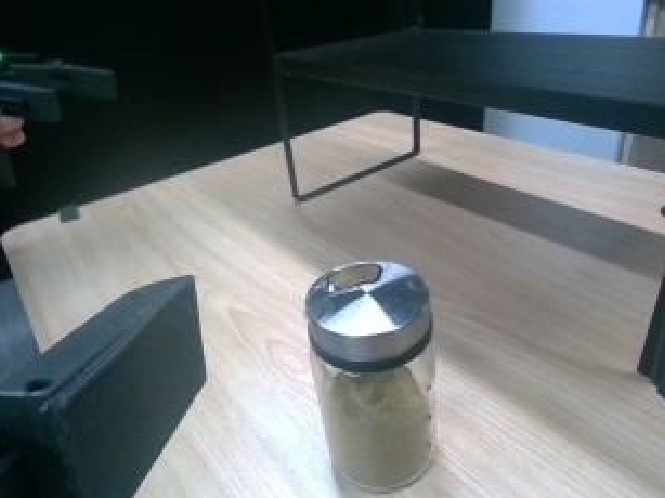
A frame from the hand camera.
Operator: From the image, estimate how long the small jar located at (367, 299) really is.
1. 7.0 cm 2. 14.1 cm
Robot: 2
Operator: Is the small jar located at (367, 299) small enough across to fit a 9.3 cm opening?
1. No 2. Yes
Robot: 2
